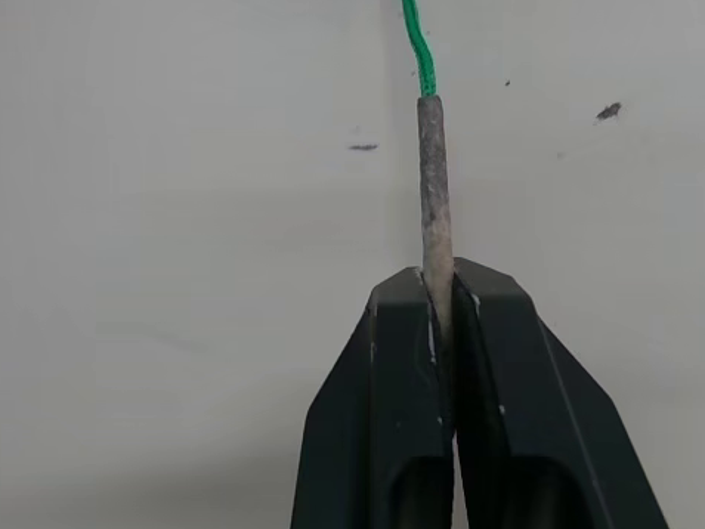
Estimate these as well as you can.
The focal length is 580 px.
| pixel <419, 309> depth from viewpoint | 7.4 cm |
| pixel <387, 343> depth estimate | 7.0 cm |
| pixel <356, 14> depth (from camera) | 14.3 cm |
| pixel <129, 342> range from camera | 11.8 cm |
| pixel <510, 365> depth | 6.6 cm |
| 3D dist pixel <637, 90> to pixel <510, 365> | 10.5 cm |
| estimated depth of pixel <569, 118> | 13.5 cm |
